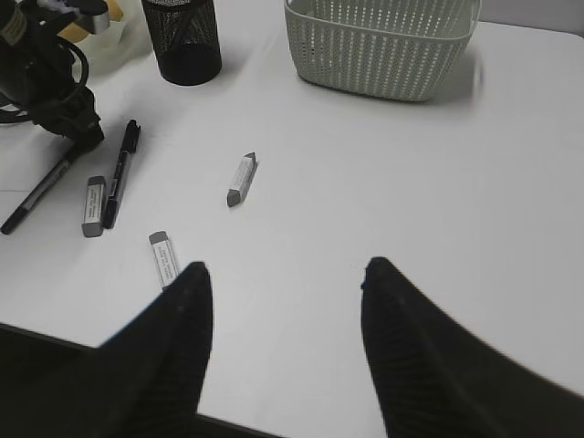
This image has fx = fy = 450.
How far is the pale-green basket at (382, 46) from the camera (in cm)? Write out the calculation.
Physical span ≈ 18.1 cm
Edge pixels: (290, 51), (464, 51)
Apparent span = 464 − 290 = 174 px
Distance = focal length × physical span / apparent span = 450 × 18.1 / 174 = 46.8 cm
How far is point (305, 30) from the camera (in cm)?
46.7
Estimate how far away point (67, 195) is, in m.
0.416
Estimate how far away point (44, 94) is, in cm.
36.8
